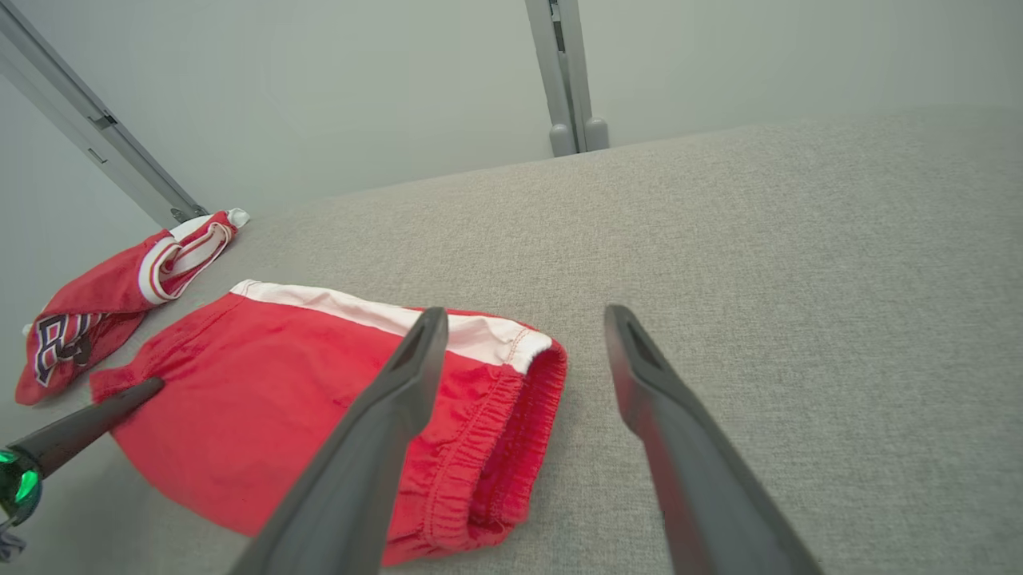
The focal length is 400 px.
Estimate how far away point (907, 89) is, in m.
0.591
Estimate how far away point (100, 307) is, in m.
0.368
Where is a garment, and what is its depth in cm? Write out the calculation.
Pixel: (93, 312)
Edge pixels: (99, 265), (141, 319)
Size in the image = sqrt((141 - 99)^2 + (319 - 265)^2) = 68 px
True size: about 6.6 cm
Distance from the camera = focal length * true size / size in the image = 400 * 6.6 / 68 = 38.8 cm
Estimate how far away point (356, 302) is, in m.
0.287
